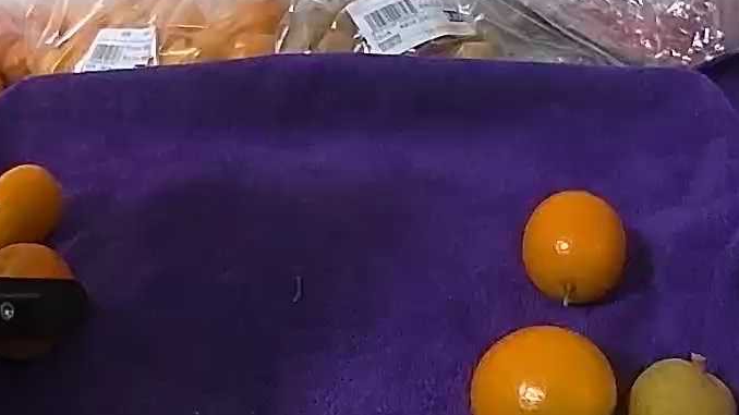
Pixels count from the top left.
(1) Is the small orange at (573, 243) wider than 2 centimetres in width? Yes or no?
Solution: Yes.
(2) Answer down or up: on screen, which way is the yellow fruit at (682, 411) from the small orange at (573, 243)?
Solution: down
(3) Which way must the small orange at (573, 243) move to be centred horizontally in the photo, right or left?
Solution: left
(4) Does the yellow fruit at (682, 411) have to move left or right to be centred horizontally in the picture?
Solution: left
